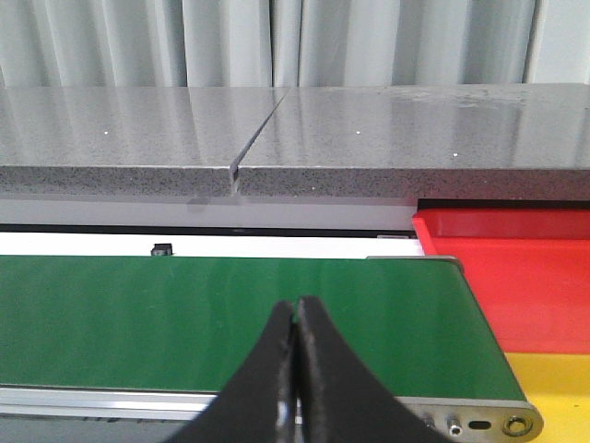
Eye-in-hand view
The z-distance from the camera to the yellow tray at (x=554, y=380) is three hundred thirty millimetres.
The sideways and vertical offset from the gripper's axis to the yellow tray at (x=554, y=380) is one hundred eighty-four millimetres to the right and one hundred fifty-nine millimetres down.
